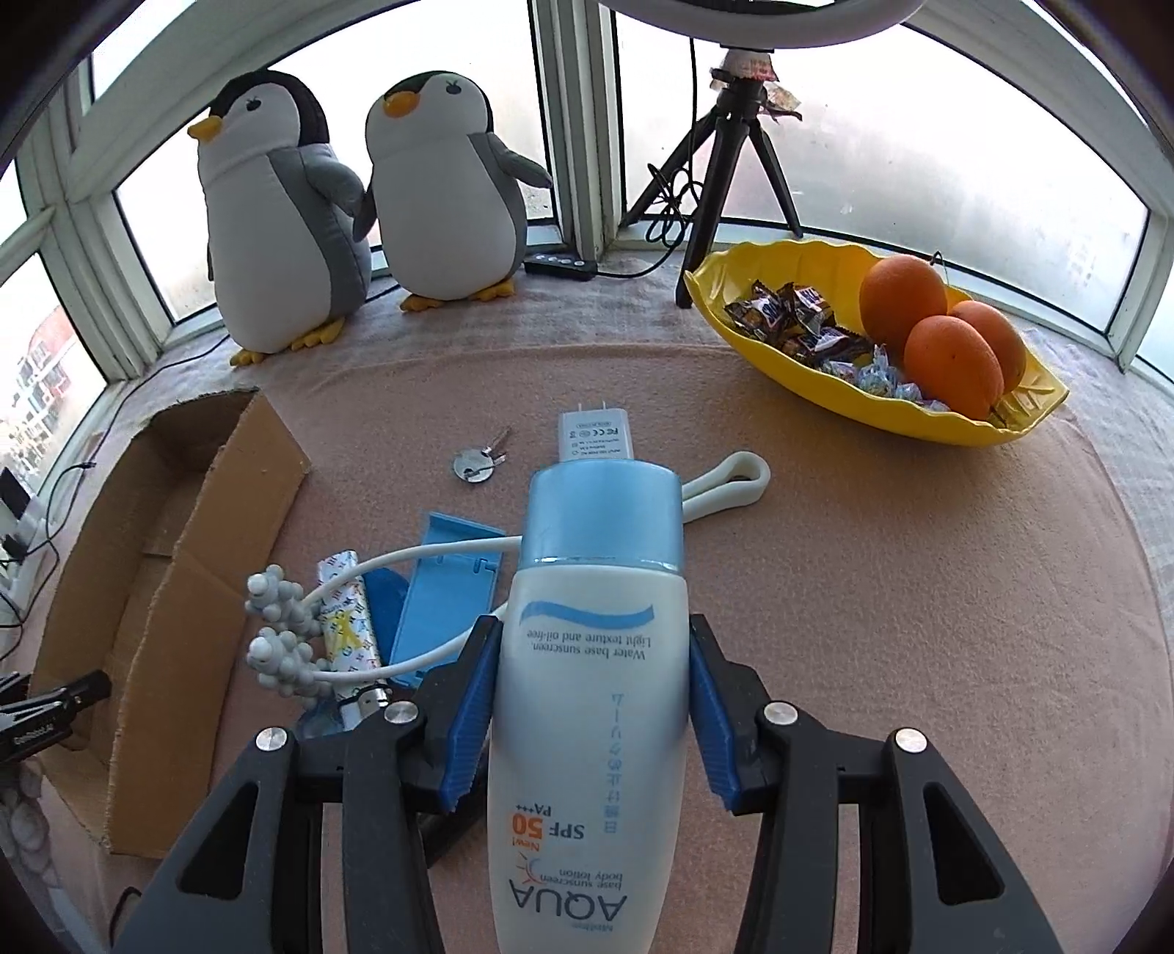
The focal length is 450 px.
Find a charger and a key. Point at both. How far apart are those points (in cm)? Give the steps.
Charger: at (592, 438), depth ≈ 21.0 cm
Key: at (480, 459), depth ≈ 23.4 cm
Offset in the image plane ≈ 5.9 cm
Depth offset = 23.4 - 21.0 = 2.4 cm
Total distance = √(offset in the image plane² + depth offset²) = √(5.9² + 2.4²) = 6.4 cm
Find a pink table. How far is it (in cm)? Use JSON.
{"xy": [880, 588], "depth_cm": 17.7}
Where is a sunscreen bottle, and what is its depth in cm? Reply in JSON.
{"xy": [592, 660], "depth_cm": 9.2}
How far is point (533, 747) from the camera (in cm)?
8.7
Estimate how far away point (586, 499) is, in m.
0.11
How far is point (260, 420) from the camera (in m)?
0.19
